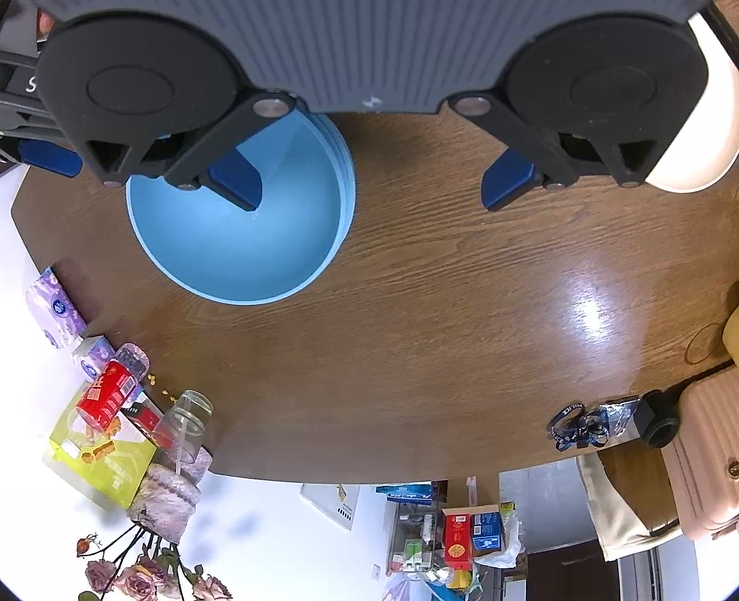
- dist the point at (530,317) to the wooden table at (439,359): 0.12 metres
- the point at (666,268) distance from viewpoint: 0.28 metres
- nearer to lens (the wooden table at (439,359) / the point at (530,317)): the point at (530,317)
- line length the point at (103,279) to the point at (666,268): 0.76 metres
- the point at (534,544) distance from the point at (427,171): 4.55 metres
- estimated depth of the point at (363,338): 0.39 metres
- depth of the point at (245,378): 0.48 metres
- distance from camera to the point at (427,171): 0.28 metres
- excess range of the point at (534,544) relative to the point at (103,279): 2.55 metres
